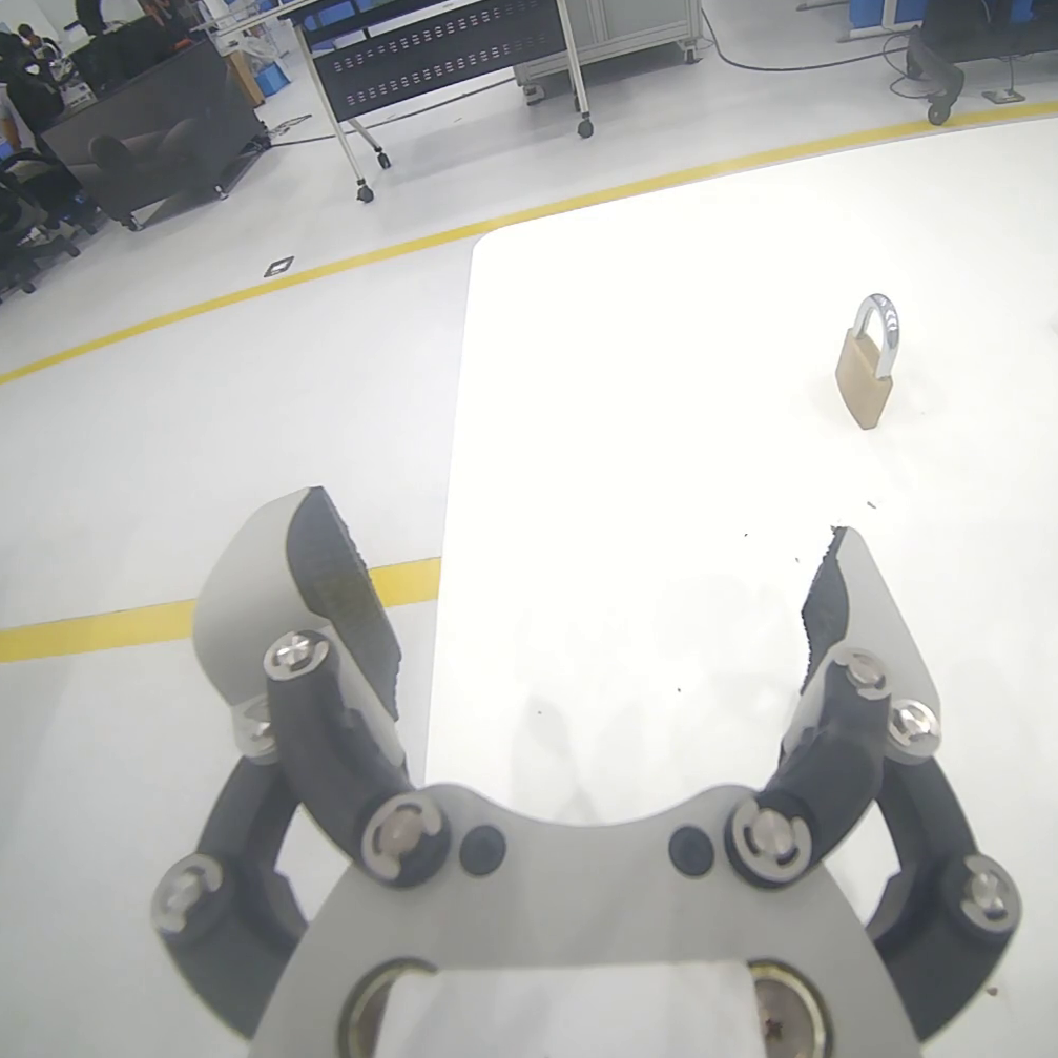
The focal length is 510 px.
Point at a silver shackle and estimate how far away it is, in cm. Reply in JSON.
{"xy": [874, 304], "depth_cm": 24.1}
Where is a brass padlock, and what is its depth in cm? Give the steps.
Location: (865, 366)
Edge pixels: (853, 416), (885, 297)
Span in the image = sqrt((885 - 853)^2 + (416 - 297)^2) = 123 px
Physical span: about 6.4 cm
Depth = focal length * physical span / span in the image = 510 * 6.4 / 123 = 26.5 cm
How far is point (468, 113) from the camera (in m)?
2.69
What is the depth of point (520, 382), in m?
0.34
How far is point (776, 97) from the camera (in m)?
2.03
